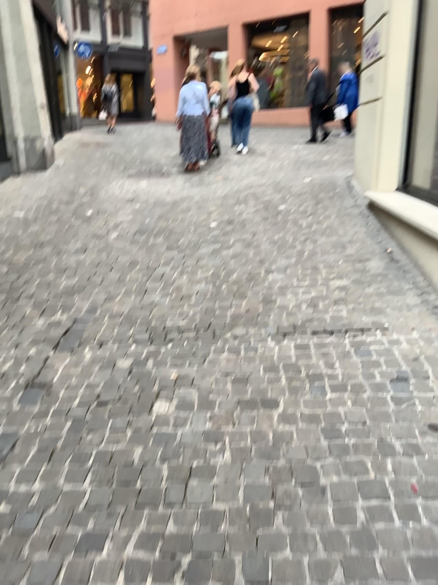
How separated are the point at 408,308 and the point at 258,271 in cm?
119

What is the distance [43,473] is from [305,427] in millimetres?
1073

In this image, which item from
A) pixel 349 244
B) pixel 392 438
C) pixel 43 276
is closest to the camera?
pixel 392 438

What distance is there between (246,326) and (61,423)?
4.00 feet

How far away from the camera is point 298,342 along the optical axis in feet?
9.02

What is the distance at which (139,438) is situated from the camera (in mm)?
2074

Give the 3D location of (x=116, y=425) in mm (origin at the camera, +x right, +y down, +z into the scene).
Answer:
(-451, 616, 2168)

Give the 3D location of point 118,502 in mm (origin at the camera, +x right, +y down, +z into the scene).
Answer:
(-356, 774, 1749)

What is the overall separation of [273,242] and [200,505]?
302 cm

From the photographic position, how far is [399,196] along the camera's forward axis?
418cm

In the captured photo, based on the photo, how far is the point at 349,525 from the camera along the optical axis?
1.60 meters

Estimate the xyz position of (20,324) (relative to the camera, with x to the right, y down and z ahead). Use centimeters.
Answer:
(-130, 25, 320)

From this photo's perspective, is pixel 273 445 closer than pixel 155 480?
No

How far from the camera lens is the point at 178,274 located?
3.88 metres

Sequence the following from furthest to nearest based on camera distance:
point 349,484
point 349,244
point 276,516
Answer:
point 349,244
point 349,484
point 276,516

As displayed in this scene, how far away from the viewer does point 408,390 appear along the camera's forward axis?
224 cm

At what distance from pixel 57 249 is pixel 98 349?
73.2 inches

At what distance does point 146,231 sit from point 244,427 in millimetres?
3011

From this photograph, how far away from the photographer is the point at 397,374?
7.79ft

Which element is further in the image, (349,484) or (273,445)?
(273,445)

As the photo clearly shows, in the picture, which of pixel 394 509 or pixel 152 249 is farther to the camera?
pixel 152 249

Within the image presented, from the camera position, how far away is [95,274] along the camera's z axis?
12.9 feet

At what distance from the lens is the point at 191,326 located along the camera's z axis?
9.94 ft
